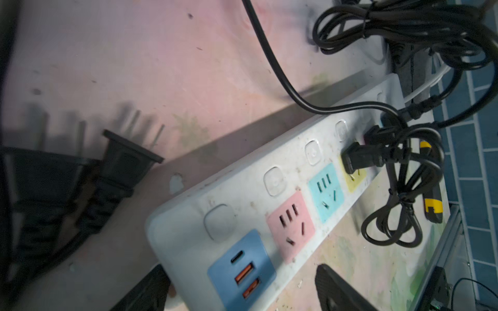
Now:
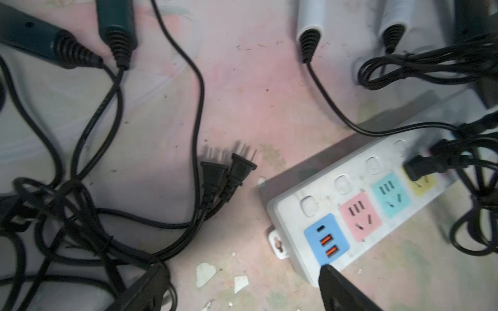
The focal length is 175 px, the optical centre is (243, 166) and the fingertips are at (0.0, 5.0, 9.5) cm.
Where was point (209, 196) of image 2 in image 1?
[38, 230]
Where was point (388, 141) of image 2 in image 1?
[330, 121]
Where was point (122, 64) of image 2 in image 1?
out of view
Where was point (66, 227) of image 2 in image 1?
out of view
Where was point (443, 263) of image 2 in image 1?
[362, 252]
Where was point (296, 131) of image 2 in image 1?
[236, 100]
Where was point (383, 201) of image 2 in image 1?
[319, 202]
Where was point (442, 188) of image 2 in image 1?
[369, 181]
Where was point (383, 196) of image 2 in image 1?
[319, 195]
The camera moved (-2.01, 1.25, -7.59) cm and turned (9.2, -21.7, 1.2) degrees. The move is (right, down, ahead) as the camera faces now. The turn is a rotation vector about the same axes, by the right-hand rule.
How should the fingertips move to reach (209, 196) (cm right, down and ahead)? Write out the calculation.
Same point in image 1: (38, 230)
Lens distortion: small
Corrected for the turn = (38, 230) rotated by (-9.2, 21.7, -1.2) degrees = (145, 244)
Parallax in x = 145 - 209 = -64 px
Pixels from centre = 145 - 243 = -98 px
Depth = (focal length × move right - pixels from centre × move ahead) / parallax = (175 × (-2.01) - (-98) × (-7.59)) / (-64) = (-351.75 - 743.82) / (-64) = -1095.57 / (-64) = 17.1 cm
Right of the camera ≈ -3.4 cm
Down from the camera ≈ 2.7 cm
From the fingertips = (right, down, depth) - fingertips = (-3.4, 2.7, 17.1) - (0.0, 5.0, 9.5) = (-3.4, -2.3, 7.6) cm
Between the fingers? no
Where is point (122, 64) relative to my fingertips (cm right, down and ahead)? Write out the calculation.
Same point in image 1: out of view, so can't triangulate
Depth ≈ 17.1 cm
Right of the camera ≈ -11.9 cm
Down from the camera ≈ -9.4 cm
From the fingertips = (right, down, depth) - fingertips = (-11.9, -9.4, 17.1) - (0.0, 5.0, 9.5) = (-11.9, -14.4, 7.6) cm
Between the fingers? no
